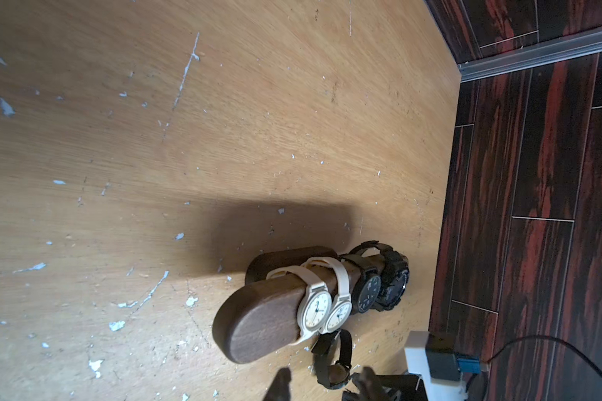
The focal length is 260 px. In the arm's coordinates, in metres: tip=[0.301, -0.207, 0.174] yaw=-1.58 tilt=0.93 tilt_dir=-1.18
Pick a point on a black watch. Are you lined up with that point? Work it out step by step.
Black watch: pixel (366, 290)
Where the gripper would land if it went straight down: (155, 282)
Gap right in the image ≈ 0.152 m
Gap up in the image ≈ -0.027 m
Image right, in the arm's axes = (cos(yaw), sin(yaw)) = (cos(-1.58), sin(-1.58)) = (-0.009, -1.000)
Image up, in the arm's axes = (-sin(yaw), cos(yaw)) = (1.000, -0.009)
Move = gap right · image right + gap up · image up = 0.152 · (-0.009, -1.000) + (-0.027) · (1.000, -0.009) = (-0.028, -0.152) m
New position = tip + move = (0.301, -0.207) + (-0.028, -0.152) = (0.273, -0.359) m
Distance to move = √((-0.028)² + (-0.152)²) = 0.155 m
Lined up (within 0.02 m)? 0.155 ≥ 0.02, so no
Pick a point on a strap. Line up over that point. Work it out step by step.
Strap: pixel (302, 272)
Where the gripper would land if it went straight down: (155, 282)
Gap right in the image ≈ 0.078 m
Gap up in the image ≈ 0.005 m
Image right, in the arm's axes = (cos(yaw), sin(yaw)) = (cos(-1.58), sin(-1.58)) = (-0.009, -1.000)
Image up, in the arm's axes = (-sin(yaw), cos(yaw)) = (1.000, -0.009)
Move = gap right · image right + gap up · image up = 0.078 · (-0.009, -1.000) + 0.005 · (1.000, -0.009) = (0.004, -0.078) m
New position = tip + move = (0.301, -0.207) + (0.004, -0.078) = (0.305, -0.285) m
Distance to move = √(0.004² + (-0.078)²) = 0.078 m
Lined up already (within 0.02 m)? 0.078 ≥ 0.02, so no
